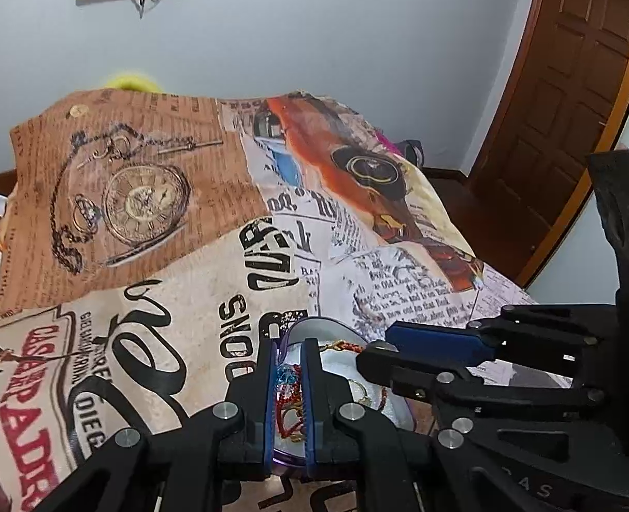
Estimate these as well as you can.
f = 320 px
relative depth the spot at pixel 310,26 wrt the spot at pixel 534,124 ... -15.0 inches
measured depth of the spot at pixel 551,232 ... 38.7 inches
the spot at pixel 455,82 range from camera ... 61.6 inches
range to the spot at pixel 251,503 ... 5.3 inches
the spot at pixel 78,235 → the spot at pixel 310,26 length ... 49.2 inches
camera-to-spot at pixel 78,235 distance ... 12.9 inches
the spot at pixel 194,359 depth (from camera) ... 8.0 inches
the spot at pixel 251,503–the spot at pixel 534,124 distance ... 84.3 inches
